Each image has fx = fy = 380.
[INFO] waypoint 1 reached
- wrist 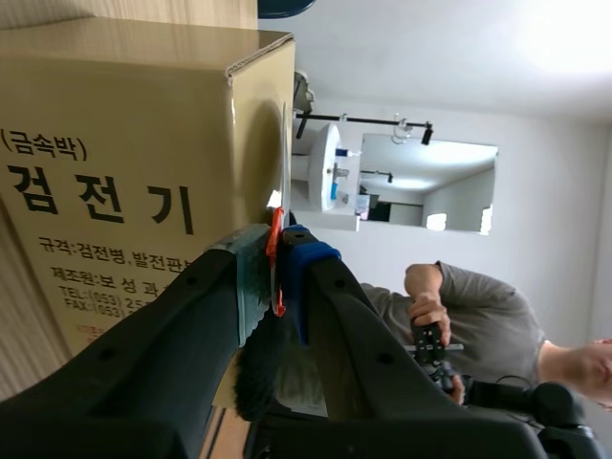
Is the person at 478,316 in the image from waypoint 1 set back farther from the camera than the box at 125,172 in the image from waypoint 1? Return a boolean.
True
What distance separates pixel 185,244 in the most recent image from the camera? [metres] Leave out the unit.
0.141
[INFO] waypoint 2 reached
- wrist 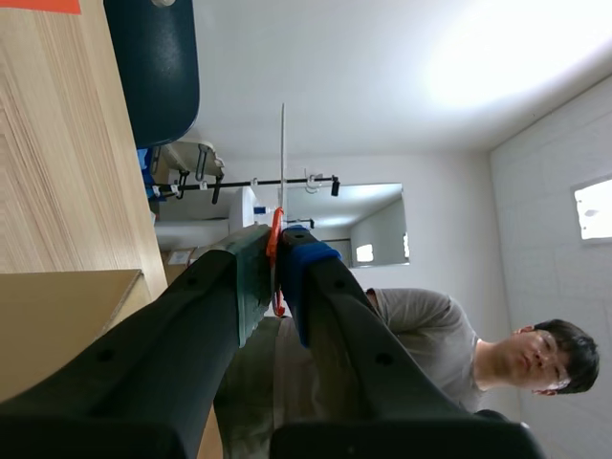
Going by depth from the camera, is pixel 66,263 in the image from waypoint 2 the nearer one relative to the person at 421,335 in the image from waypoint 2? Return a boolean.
True
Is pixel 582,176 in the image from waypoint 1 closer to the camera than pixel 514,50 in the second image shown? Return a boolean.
False
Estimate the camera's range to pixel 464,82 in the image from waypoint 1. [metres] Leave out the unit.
1.952
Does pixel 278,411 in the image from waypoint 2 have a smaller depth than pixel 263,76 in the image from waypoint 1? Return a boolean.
False
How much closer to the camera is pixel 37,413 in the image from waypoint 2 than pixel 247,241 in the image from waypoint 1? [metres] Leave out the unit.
0.057
